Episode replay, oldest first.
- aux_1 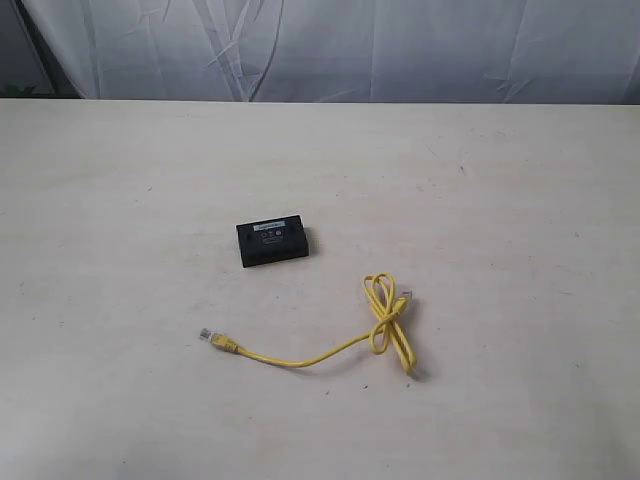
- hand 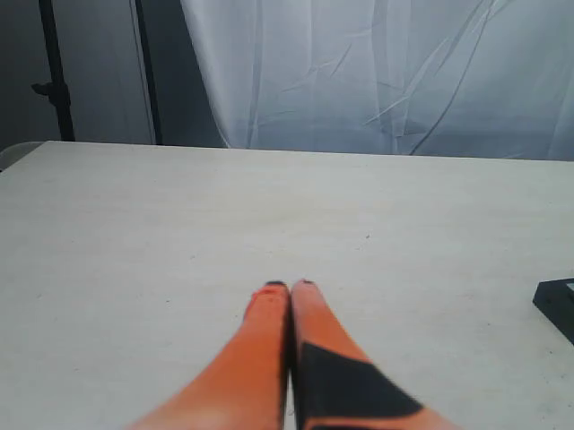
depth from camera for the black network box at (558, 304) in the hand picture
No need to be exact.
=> 38cm
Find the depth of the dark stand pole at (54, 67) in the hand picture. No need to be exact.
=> 73cm
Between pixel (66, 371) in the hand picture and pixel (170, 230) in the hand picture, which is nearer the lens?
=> pixel (66, 371) in the hand picture
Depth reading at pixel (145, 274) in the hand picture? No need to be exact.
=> 43cm
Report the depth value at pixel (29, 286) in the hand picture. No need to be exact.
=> 42cm
